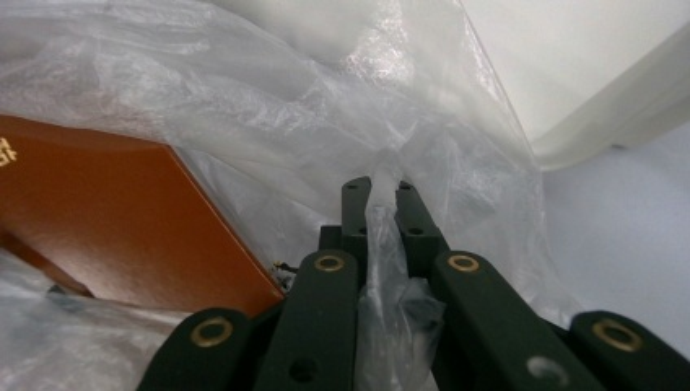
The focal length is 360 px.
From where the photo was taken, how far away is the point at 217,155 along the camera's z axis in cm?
11.5

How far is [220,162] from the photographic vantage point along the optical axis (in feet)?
0.377

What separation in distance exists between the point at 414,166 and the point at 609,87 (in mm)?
96

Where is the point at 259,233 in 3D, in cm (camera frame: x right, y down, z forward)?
(-2.5, 1.1, 10.4)

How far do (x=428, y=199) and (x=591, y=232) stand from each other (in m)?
0.063

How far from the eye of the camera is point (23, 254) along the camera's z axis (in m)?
0.100

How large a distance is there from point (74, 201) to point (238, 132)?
51mm

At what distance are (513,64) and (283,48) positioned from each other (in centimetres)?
9.4

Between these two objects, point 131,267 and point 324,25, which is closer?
point 131,267

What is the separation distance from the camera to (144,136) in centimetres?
11.7

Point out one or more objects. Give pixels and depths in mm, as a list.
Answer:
- orange-brown flat box (122, 227): 100 mm

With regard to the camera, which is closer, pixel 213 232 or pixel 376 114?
pixel 213 232

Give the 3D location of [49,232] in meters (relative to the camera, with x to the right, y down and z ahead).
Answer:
(-0.084, 0.011, 0.100)

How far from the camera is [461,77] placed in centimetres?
13.2

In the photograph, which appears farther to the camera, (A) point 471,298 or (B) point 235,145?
(B) point 235,145

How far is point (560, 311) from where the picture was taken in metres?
0.093

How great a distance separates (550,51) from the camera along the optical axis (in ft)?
0.482

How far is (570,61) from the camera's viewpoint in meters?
0.145
